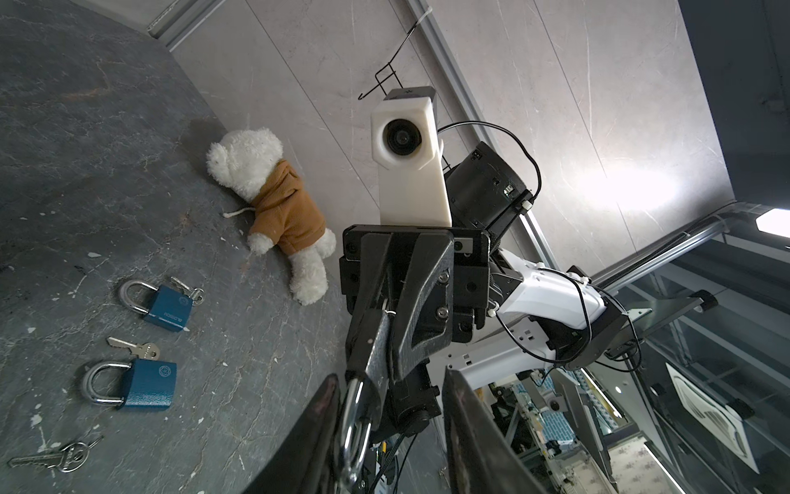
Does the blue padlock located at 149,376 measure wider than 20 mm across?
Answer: Yes.
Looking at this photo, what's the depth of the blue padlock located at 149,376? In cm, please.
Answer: Maybe 23.8 cm.
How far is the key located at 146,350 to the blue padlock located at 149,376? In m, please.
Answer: Roughly 0.031 m.
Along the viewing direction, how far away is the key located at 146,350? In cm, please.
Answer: About 25.8 cm from the camera.
